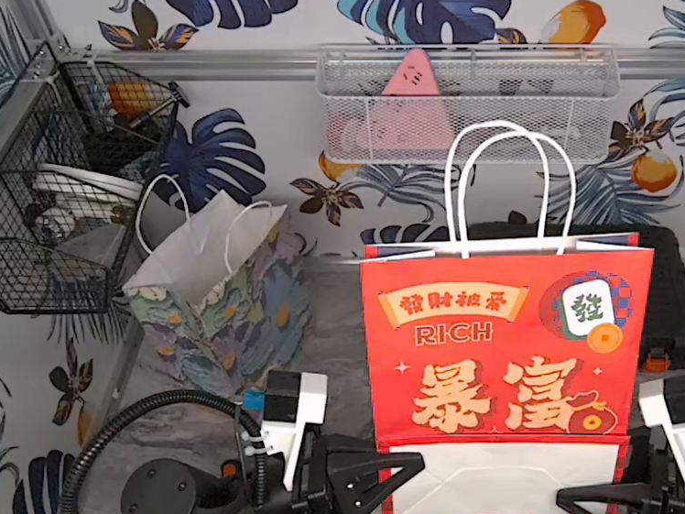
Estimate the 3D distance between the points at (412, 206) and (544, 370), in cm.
71.1
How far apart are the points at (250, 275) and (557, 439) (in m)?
0.52
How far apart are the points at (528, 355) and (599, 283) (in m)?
0.08
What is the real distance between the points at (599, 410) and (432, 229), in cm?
73.6
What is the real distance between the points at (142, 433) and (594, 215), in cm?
82.3
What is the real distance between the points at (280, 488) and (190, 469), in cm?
7.4
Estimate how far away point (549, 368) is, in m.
0.54
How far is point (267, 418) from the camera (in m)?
0.52
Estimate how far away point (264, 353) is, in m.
1.00
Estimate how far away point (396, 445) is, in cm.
56.3
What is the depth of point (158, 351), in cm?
94.0
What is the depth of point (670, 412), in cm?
55.6
